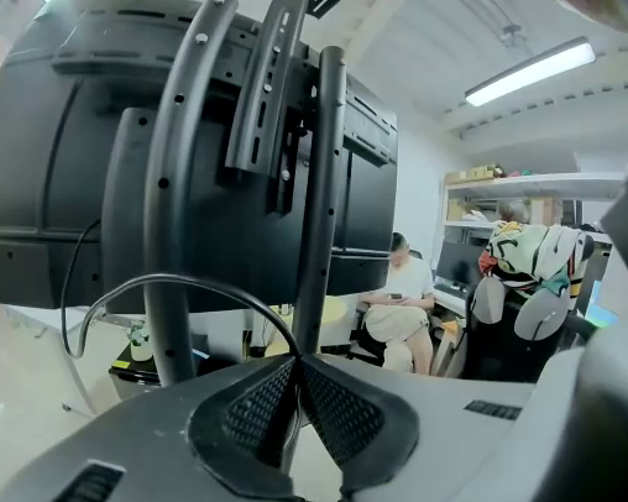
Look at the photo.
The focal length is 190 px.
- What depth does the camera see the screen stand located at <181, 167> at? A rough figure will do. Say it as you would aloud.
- fifteen centimetres
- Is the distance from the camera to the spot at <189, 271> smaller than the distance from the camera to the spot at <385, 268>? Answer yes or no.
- yes
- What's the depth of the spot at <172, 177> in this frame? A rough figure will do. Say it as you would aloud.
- fifteen centimetres
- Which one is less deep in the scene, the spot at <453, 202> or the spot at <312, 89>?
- the spot at <312, 89>
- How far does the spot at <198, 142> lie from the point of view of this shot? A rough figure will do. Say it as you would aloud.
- twenty-three centimetres
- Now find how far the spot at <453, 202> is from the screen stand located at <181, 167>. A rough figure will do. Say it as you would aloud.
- two hundred seventy-seven centimetres
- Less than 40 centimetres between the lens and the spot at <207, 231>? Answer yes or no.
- yes
